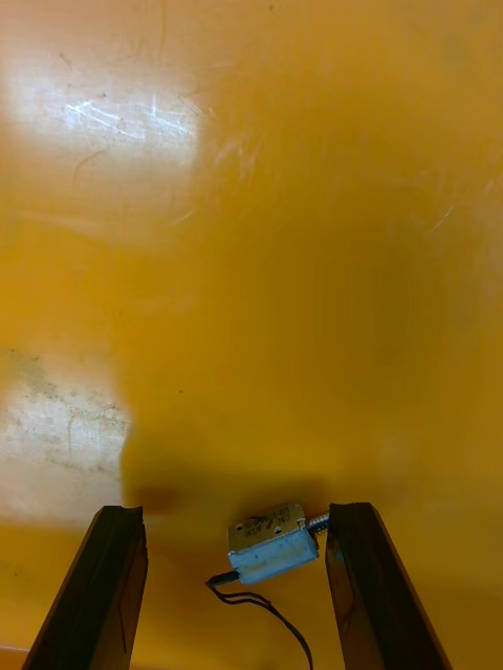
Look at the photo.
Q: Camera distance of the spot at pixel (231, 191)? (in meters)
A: 0.082
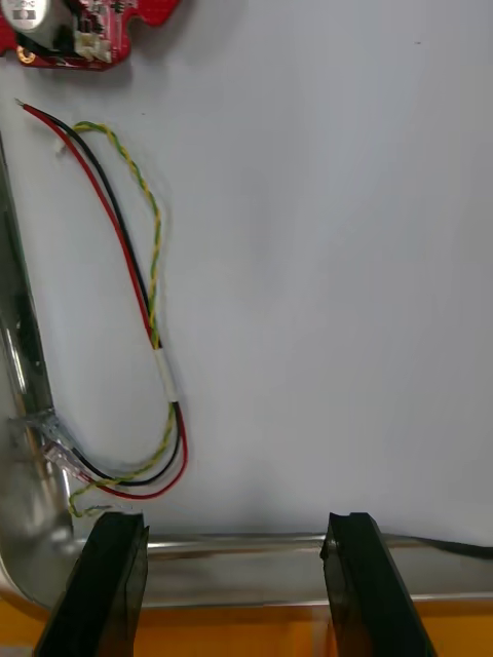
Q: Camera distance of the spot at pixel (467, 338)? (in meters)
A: 0.163
